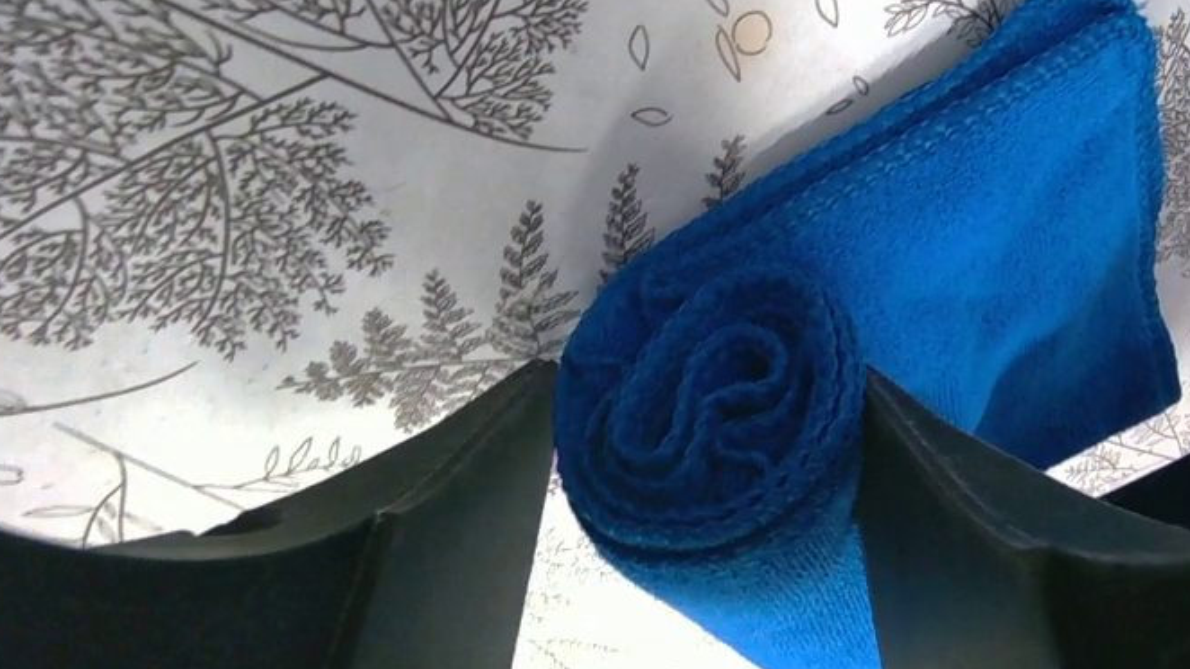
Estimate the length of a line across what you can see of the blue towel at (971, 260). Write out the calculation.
Real span ≈ 14.0 cm
Opposite edges: (645, 589), (1153, 77)
Span in pixels = √((1153 − 645)² + (589 − 77)²) = 721 px
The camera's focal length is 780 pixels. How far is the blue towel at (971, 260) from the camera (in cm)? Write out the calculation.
Depth = focal length × real span ÷ span in pixels = 780 × 14.0 ÷ 721 = 15.1 cm
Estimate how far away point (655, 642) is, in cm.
23.4
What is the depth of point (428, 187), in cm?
12.2
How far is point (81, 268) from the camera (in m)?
0.109
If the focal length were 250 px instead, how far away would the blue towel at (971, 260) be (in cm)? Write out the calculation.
Depth = focal length × real span ÷ span in pixels = 250 × 14.0 ÷ 721 = 4.9 cm
